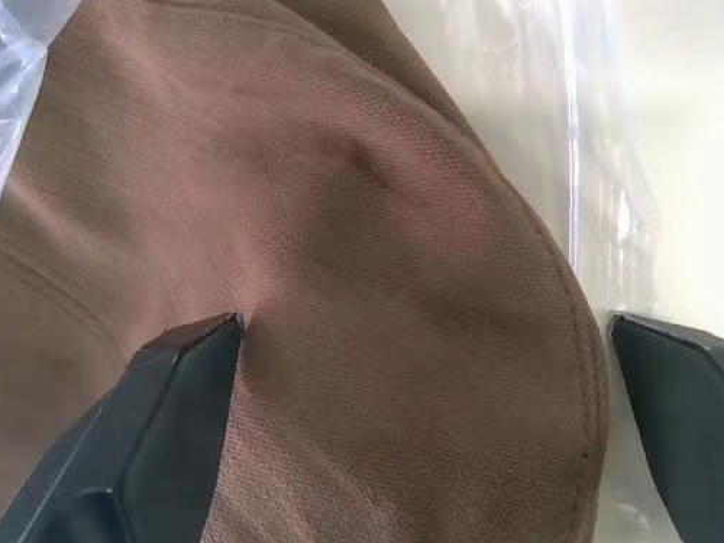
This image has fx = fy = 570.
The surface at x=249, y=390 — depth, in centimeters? About 10.0 cm.
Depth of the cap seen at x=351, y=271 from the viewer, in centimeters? It's roughly 9.9 cm from the lens.
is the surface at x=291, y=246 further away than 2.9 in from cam Yep
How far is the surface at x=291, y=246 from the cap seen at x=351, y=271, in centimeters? My estimate is 1.1 cm.
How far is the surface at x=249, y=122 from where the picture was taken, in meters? Somewhere near 0.104 m.
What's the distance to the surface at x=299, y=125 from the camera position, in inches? 3.9 in, roughly.
